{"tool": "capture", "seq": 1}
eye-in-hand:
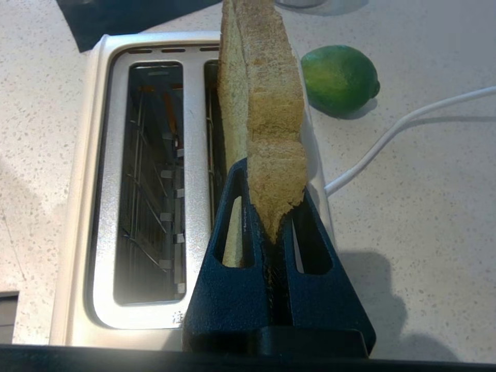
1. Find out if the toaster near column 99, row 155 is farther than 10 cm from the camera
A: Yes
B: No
A
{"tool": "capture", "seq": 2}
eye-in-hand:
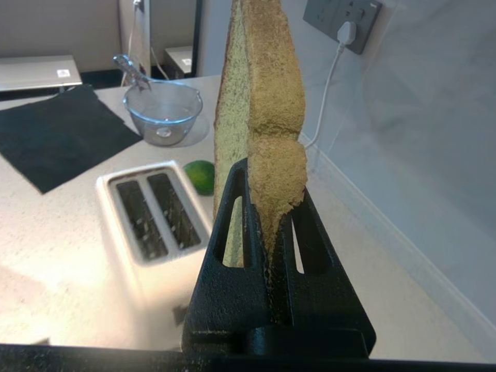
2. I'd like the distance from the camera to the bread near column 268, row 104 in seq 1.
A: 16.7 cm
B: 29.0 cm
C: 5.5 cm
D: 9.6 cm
D
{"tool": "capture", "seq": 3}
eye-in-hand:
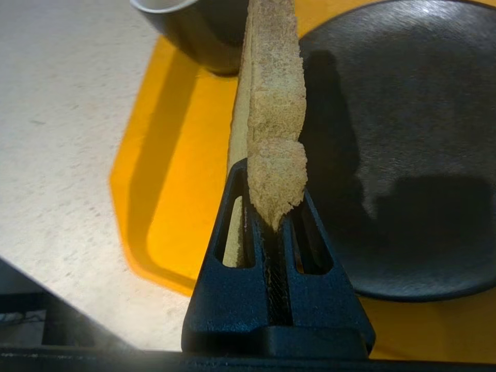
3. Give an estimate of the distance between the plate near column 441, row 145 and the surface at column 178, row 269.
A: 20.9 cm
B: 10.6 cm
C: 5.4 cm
A
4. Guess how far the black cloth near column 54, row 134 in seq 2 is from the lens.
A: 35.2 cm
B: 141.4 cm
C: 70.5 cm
C
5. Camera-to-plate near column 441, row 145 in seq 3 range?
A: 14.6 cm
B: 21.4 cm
B
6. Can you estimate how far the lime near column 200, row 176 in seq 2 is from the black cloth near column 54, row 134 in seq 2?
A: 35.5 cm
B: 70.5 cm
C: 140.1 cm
A
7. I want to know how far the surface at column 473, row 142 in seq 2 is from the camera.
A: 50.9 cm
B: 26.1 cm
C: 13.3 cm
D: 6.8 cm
A
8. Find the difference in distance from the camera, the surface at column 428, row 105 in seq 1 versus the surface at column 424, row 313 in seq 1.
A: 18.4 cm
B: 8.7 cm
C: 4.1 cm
B
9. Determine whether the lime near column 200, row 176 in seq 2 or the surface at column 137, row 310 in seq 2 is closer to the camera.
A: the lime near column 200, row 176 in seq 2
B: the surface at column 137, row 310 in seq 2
B
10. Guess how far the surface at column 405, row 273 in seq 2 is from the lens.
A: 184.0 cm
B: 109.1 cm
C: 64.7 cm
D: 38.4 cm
C
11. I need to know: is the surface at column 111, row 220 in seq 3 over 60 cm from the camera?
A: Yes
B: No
B
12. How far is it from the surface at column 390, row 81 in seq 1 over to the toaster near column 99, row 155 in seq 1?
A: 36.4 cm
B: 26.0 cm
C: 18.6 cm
A
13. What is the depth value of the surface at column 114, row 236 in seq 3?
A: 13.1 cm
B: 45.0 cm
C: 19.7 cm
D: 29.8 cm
D
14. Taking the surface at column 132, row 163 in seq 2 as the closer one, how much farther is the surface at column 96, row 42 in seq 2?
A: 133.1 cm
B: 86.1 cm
A
